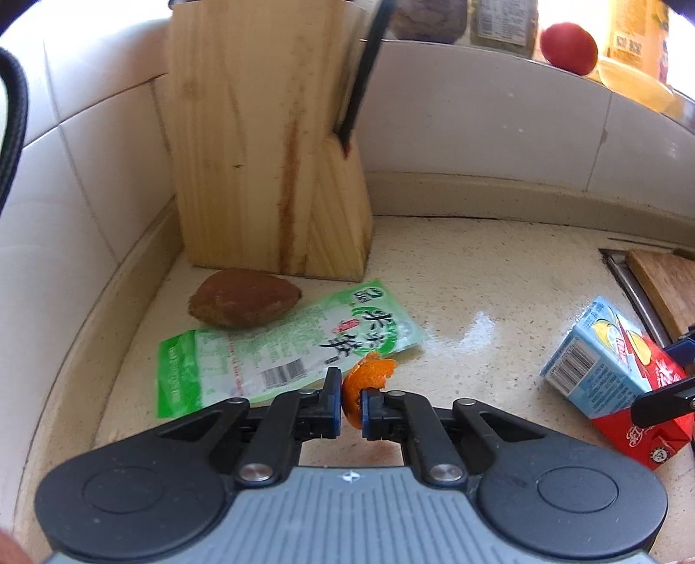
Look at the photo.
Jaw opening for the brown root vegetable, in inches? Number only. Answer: 1.6
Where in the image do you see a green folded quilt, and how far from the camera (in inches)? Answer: green folded quilt not visible
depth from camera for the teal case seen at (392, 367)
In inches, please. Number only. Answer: no teal case visible
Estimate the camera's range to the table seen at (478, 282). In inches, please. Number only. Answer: 9.5
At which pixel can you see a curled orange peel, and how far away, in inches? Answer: (369, 377), 5.1 inches
